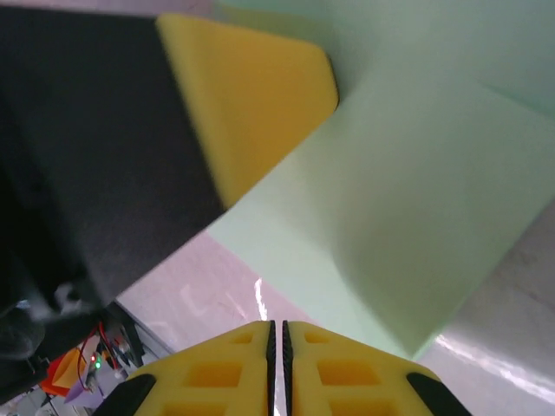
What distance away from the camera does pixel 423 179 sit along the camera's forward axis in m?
0.079

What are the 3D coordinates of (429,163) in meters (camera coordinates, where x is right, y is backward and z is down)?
(0.035, -0.077, -0.010)

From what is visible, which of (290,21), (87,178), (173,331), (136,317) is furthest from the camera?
(136,317)

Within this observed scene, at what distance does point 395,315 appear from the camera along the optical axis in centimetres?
10.2

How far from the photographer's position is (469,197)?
0.243ft

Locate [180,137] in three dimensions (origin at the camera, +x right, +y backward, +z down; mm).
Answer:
(-16, -60, -13)

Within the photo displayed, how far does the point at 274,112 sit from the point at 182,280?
0.513ft

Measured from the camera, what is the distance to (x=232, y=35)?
6.1cm

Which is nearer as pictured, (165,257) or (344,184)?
(165,257)

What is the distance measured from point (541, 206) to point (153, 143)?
0.244ft

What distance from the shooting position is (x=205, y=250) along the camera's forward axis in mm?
167

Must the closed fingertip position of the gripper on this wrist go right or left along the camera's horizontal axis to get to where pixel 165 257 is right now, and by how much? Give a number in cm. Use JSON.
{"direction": "left", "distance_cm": 2.3}

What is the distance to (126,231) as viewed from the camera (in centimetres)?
6.5

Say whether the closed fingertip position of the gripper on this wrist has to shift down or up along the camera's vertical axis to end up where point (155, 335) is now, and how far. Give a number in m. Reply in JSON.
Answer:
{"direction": "down", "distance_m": 0.074}

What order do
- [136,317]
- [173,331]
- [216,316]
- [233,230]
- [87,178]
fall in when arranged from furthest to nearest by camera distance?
[136,317]
[173,331]
[216,316]
[233,230]
[87,178]

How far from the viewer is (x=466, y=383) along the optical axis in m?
0.095

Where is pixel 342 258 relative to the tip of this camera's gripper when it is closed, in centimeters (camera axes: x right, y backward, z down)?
(2.0, -1.5, -1.9)

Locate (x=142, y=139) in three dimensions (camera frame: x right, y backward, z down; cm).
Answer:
(-2.3, -6.0, -1.2)

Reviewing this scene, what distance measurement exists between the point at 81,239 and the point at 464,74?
80 mm

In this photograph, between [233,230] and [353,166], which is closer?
[353,166]

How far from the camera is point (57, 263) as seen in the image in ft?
0.247

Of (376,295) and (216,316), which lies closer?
(376,295)

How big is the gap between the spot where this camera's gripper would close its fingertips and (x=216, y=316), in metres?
0.107

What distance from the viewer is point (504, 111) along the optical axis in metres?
0.063

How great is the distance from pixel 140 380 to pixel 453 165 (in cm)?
7.6

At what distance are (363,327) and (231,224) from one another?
0.210 ft
